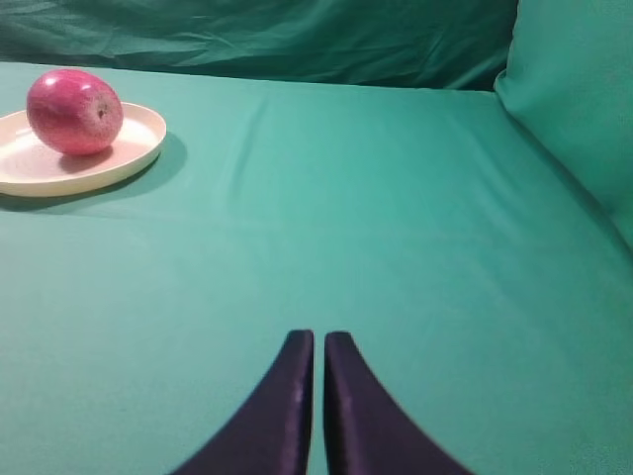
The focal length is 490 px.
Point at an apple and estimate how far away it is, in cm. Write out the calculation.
Location: (73, 109)
Edges: (55, 148), (92, 75)
Apparent span = sqrt((92 - 55)^2 + (148 - 75)^2) = 82 px
Actual span: about 7.6 cm
Depth = focal length * actual span / apparent span = 490 * 7.6 / 82 = 45.4 cm
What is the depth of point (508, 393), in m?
0.281
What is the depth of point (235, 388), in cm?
27.9
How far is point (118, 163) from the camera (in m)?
0.479
